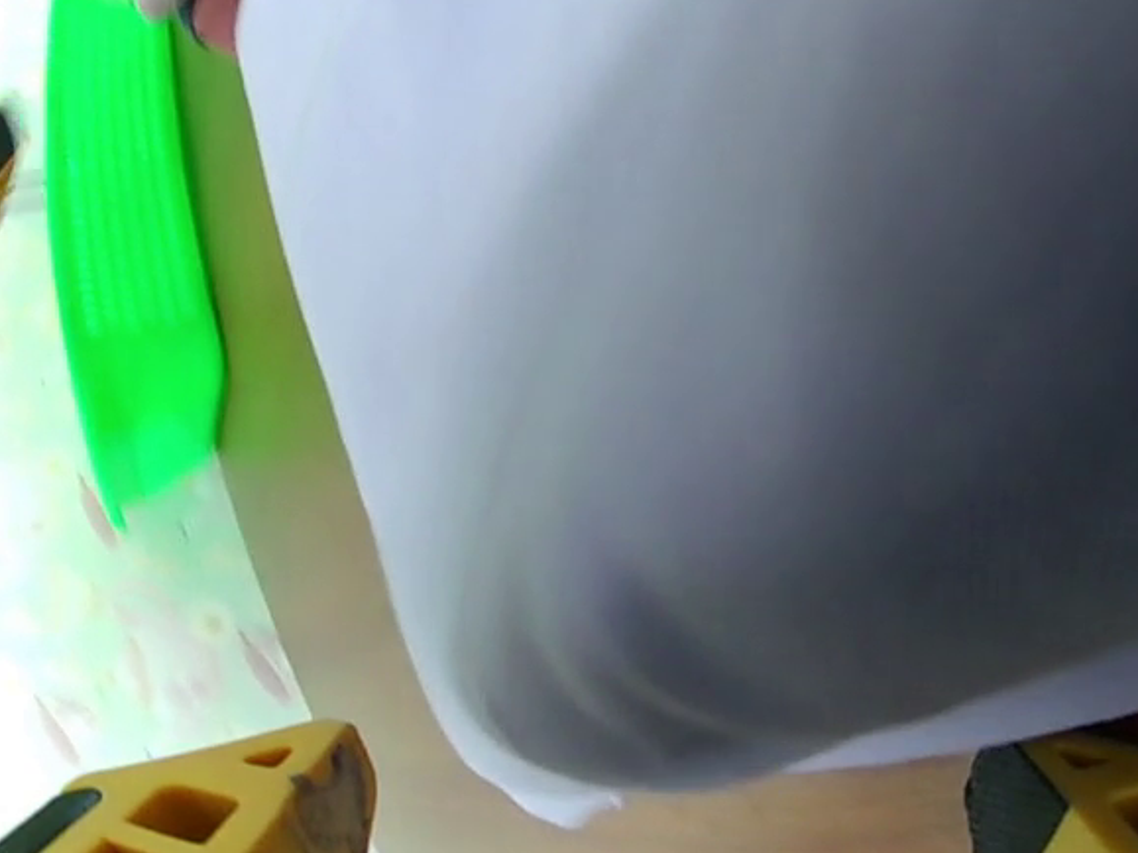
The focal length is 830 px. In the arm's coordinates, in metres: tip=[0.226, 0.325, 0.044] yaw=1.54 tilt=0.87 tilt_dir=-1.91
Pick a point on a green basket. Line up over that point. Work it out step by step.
Green basket: pixel (144, 350)
Going straight down, the gripper lands at: (883, 642)
Error right in the picture ≈ -0.409 m
Error up in the picture ≈ -0.023 m, after correcting for the viewing angle (in raw pixels, the point is above the landing spot)
Picture right, in the arm's axes = (cos(yaw), sin(yaw)) = (cos(1.54), sin(1.54)) = (0.031, 1.000)
Picture up, in the arm's axes = (-sin(yaw), cos(yaw)) = (-1.000, 0.031)
Move = error right × picture right + error up × picture up = -0.409 × (0.031, 1.000) + (-0.023) × (-1.000, 0.031) = (0.010, -0.410) m
New position = tip + move = (0.226, 0.325) + (0.010, -0.410) = (0.236, -0.085) m
Length of the move = √(0.010² + (-0.410)²) = 0.410 m
Already lined up (within 0.02 m)? 0.410 ≥ 0.02, so no
